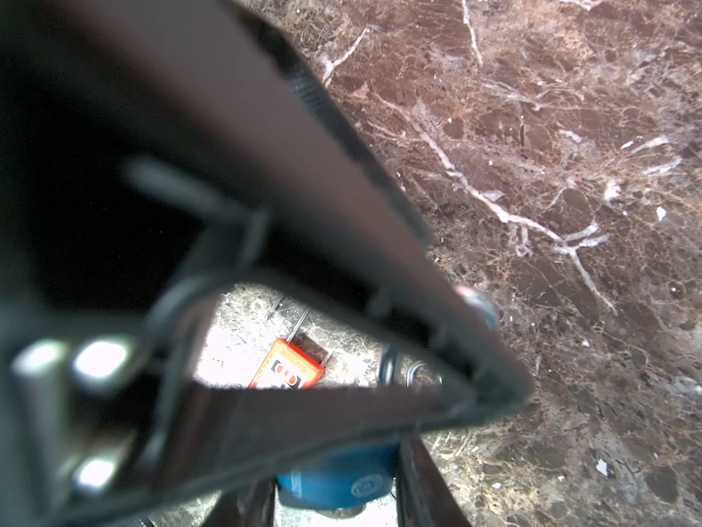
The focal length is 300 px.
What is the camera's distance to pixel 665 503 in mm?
176

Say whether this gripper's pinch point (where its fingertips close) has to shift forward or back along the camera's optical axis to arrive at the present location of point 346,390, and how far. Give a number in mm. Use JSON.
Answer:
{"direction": "back", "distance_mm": 35}

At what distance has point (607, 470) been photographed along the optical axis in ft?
0.60

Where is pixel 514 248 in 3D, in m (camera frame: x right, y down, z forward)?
(0.115, -0.010, 0.218)

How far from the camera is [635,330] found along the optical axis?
197mm

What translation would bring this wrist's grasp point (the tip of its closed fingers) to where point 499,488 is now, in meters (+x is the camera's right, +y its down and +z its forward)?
(0.099, 0.078, 0.094)

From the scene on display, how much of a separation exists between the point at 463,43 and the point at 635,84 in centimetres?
12.6

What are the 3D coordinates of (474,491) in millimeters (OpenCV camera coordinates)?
(77, 135, 188)

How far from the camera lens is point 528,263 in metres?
0.21

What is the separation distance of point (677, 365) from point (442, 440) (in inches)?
5.80

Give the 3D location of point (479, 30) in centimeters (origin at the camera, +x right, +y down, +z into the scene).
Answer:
(10.5, -18.1, 25.9)

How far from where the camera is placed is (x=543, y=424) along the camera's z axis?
19.1 cm

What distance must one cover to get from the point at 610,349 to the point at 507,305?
2.47 inches

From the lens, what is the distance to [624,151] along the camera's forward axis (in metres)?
0.22

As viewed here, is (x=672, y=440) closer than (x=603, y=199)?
Yes

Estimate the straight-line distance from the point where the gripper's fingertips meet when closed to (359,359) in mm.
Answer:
123

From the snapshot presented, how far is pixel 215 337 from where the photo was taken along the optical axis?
0.23 metres

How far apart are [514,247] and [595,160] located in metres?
0.08

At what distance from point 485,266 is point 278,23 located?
0.943 ft

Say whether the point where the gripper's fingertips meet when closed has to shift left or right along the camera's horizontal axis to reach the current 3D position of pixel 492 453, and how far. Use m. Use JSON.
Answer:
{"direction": "right", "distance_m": 0.097}

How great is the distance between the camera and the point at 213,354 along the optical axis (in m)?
0.23

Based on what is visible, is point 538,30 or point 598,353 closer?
point 598,353

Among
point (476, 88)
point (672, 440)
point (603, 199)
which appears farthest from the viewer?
point (476, 88)

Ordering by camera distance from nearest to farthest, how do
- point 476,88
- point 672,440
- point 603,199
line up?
point 672,440 → point 603,199 → point 476,88

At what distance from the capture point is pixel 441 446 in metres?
0.20

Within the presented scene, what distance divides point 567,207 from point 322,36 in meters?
0.25

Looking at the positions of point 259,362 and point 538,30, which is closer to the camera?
point 259,362
